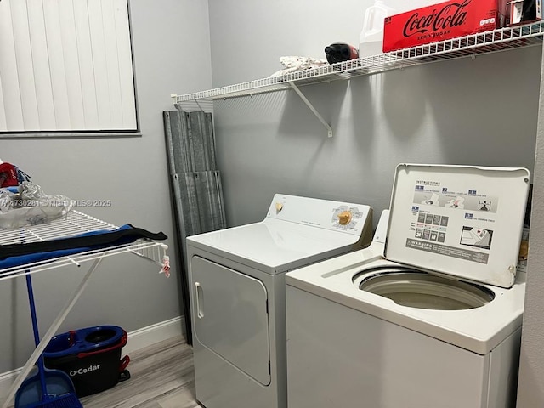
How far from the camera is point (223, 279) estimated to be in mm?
1865

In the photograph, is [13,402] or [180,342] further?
[180,342]

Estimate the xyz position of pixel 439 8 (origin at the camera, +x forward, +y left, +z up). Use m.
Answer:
(1.41, -0.58, 0.68)

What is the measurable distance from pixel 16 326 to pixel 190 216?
1.19 metres

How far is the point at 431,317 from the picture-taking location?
1.12 metres

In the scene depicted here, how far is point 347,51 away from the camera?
180cm

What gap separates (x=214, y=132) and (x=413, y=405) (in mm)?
2334

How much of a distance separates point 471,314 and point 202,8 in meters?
2.64

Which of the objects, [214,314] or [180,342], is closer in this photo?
[214,314]

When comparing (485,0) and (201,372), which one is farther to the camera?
(201,372)

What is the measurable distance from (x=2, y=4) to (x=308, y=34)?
163 centimetres

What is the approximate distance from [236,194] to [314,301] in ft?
5.29

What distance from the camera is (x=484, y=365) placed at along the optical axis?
1.01m

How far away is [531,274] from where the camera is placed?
3.47 ft

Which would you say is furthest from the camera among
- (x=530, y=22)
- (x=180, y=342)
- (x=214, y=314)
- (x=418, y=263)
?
(x=180, y=342)

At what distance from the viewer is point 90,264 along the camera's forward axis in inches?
98.7

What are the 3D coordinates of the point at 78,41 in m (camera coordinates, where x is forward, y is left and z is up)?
(2.39, 1.14, 0.96)

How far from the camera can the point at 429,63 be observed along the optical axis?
68.6 inches

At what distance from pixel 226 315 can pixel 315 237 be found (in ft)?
1.88

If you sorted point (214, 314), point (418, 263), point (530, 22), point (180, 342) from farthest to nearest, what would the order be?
1. point (180, 342)
2. point (214, 314)
3. point (418, 263)
4. point (530, 22)

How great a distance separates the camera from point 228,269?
183 cm

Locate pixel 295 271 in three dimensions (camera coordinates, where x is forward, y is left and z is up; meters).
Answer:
(1.54, -0.09, -0.26)

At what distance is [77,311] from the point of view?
2.50 meters
